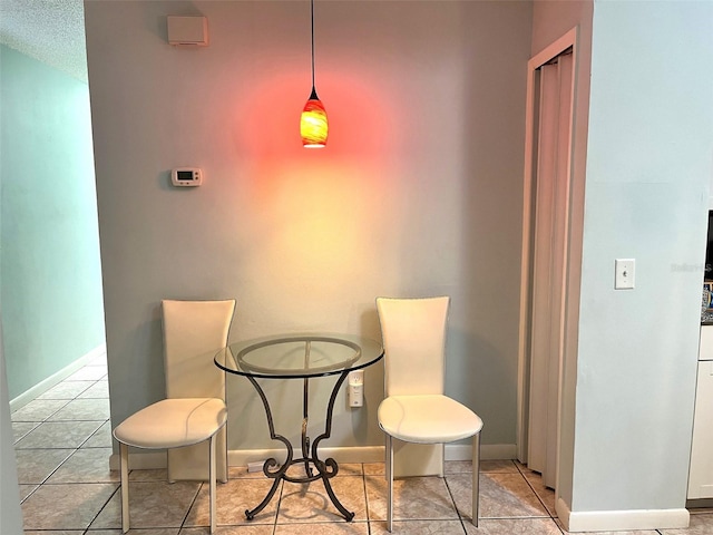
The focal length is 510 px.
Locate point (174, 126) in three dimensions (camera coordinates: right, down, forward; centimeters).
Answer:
(-90, -70, 251)

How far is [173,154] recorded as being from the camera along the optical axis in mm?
2525

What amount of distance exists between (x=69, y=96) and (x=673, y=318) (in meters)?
4.75

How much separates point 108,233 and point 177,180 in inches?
17.8

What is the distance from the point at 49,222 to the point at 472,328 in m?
3.45

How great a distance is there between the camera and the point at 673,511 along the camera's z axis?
2180 mm

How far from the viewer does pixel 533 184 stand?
8.34 feet

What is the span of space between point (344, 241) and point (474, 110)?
93 centimetres

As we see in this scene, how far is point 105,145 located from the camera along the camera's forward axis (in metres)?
2.51

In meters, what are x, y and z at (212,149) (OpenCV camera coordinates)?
(-0.72, -0.59, 2.53)

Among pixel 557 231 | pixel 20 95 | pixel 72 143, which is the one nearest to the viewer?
pixel 557 231

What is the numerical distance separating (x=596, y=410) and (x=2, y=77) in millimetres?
4102

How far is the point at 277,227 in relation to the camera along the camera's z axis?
2.59 metres

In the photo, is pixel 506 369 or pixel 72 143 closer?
pixel 506 369

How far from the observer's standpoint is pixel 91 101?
8.14ft

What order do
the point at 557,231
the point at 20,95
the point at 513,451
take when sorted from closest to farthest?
the point at 557,231 → the point at 513,451 → the point at 20,95

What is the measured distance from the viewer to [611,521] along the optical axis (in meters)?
2.17

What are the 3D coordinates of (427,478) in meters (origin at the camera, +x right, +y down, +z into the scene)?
(0.36, 1.08, 2.57)

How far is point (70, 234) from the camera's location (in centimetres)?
442

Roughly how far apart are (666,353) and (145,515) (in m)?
2.38

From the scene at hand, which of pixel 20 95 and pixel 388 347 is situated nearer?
pixel 388 347

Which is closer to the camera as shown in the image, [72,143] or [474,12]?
[474,12]

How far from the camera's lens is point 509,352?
2.71 metres
